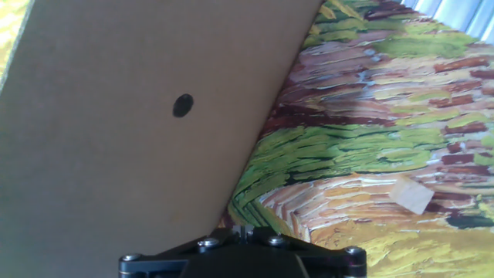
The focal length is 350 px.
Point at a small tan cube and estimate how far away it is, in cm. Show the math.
Location: (411, 194)
Endpoints: (404, 207), (417, 183)
Span in pixels = sqrt((417 - 404)^2 + (207 - 183)^2) = 27 px
Actual span: about 3.0 cm
Depth = focal length * actual span / span in pixels = 350 * 3.0 / 27 = 38.9 cm
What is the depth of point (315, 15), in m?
0.403
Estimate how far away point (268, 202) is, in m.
0.425
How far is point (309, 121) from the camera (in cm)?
41.3
